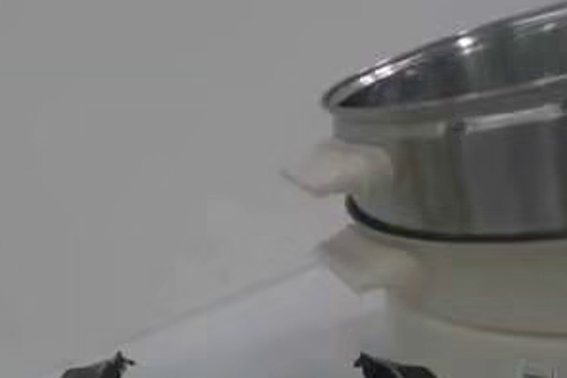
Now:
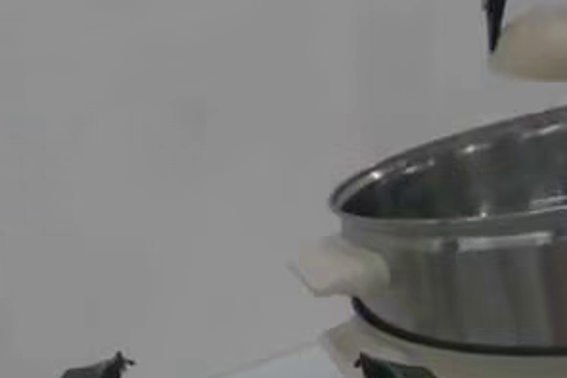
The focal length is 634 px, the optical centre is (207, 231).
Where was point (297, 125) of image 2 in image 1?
[275, 51]
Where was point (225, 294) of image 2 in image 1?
[208, 231]
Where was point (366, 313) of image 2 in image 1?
[367, 219]
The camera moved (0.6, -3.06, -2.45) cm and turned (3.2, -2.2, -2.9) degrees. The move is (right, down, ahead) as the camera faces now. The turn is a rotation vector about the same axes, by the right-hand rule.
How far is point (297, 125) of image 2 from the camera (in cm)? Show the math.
Match in image 1: (275, 51)
Lens distortion: small
With the camera's turn undone = (275, 51) rotated by (-3.2, 2.2, 2.9) degrees = (307, 92)
Shift in y = 92 − 125 = -33 px
Pixels from centre = 92 − 231 = -139 px
Depth = (focal length × move down − pixels from centre × move ahead) ÷ shift = (634 × (-3.06) − (-139) × (-2.45)) ÷ (-33) = (-1940.04 − 340.55) ÷ (-33) = -2280.59 ÷ (-33) = 69.1 cm
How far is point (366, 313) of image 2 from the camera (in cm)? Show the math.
Match in image 1: (367, 219)
Lens distortion: small
With the camera's turn undone = (367, 219) rotated by (-3.2, 2.2, 2.9) degrees = (393, 263)
Shift in y = 263 − 313 = -50 px
Pixels from centre = 263 − 231 = 32 px
Depth = (focal length × move down − pixels from centre × move ahead) ÷ shift = (634 × (-3.06) − 32 × (-2.45)) ÷ (-50) = (-1940.04 − (-78.4)) ÷ (-50) = -1861.64 ÷ (-50) = 37.2 cm
